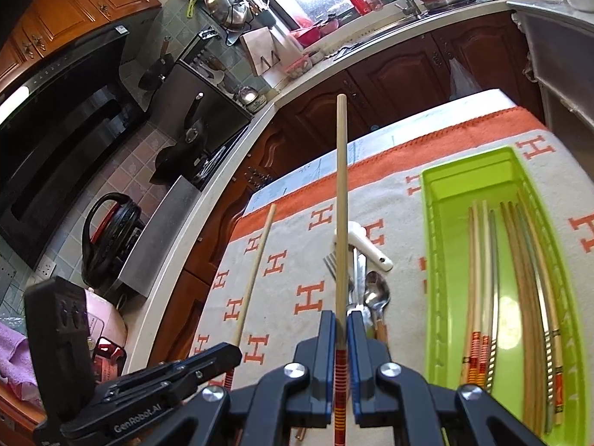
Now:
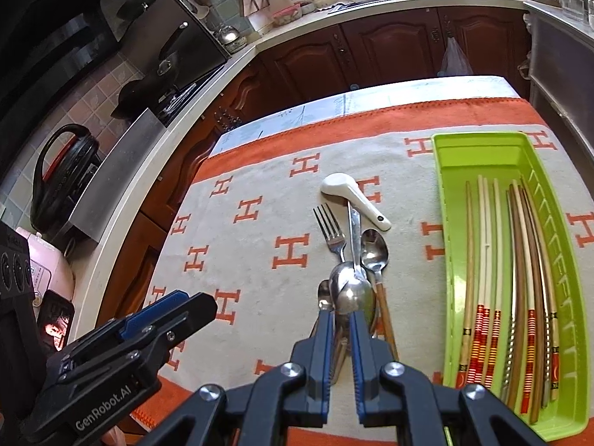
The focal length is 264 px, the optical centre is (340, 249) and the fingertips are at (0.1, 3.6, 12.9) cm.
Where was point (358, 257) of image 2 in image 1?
[361, 298]
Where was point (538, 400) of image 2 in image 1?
[541, 426]
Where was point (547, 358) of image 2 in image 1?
[549, 379]
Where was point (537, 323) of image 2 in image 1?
[536, 343]
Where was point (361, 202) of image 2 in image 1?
[366, 247]
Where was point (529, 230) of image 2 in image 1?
[525, 246]
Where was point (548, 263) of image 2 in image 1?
[547, 278]
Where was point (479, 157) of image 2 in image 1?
[476, 181]
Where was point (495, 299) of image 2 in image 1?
[491, 324]
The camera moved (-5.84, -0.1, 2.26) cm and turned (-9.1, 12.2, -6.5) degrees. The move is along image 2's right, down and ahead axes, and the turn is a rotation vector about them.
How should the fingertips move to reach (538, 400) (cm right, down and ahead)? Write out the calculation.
Same point in image 1: (541, 426)
Lens distortion: too large to triangulate
Depth by eye ≈ 14.0 cm
Right of the camera ≈ 15.9 cm
Down from the camera ≈ 12.2 cm
From the fingertips = (right, down, depth) - fingertips = (15.9, 12.2, 14.0) - (0.1, 3.6, 12.9) = (15.8, 8.6, 1.1) cm
Between the fingers? no
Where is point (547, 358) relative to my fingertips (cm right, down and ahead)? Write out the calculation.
Same point in image 1: (549, 379)
Lens distortion: too large to triangulate
Depth by eye ≈ 15.5 cm
Right of the camera ≈ 17.3 cm
Down from the camera ≈ 9.1 cm
From the fingertips = (right, down, depth) - fingertips = (17.3, 9.1, 15.5) - (0.1, 3.6, 12.9) = (17.2, 5.5, 2.6) cm
Between the fingers? no
